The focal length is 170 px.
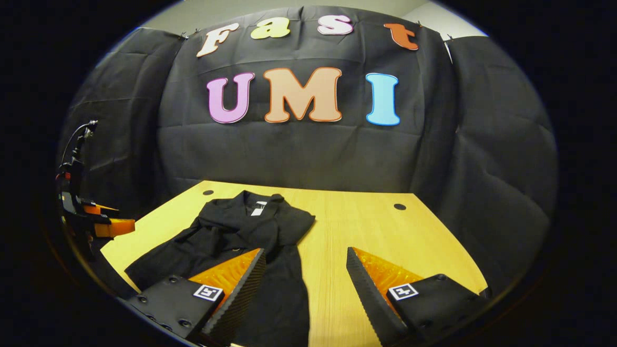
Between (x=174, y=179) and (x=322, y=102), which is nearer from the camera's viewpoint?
(x=322, y=102)

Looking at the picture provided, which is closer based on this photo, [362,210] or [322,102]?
[362,210]

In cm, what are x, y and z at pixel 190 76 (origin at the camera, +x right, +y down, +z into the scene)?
(-68.5, -68.1, 69.0)

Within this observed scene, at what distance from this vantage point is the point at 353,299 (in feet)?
0.681

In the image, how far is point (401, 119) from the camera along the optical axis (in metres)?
0.690

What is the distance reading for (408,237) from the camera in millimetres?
388

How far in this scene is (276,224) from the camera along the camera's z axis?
384mm

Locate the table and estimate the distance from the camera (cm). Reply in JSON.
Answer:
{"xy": [392, 235], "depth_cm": 40.5}

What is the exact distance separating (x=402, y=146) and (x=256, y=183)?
76.2 cm

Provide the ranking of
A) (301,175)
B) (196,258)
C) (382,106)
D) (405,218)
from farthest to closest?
(301,175) → (382,106) → (405,218) → (196,258)

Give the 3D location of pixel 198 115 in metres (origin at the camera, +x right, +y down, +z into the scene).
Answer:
(-0.602, -0.383, 0.774)

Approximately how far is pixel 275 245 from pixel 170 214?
0.416 meters

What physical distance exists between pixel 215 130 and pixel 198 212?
0.537 metres

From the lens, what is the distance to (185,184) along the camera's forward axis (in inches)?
36.52

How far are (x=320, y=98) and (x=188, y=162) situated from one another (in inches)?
33.59

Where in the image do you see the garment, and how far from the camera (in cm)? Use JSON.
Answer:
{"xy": [249, 245], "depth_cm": 30.6}

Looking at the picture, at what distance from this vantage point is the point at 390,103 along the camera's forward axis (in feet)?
2.209

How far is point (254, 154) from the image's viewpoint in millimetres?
836

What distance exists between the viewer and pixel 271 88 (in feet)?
2.344
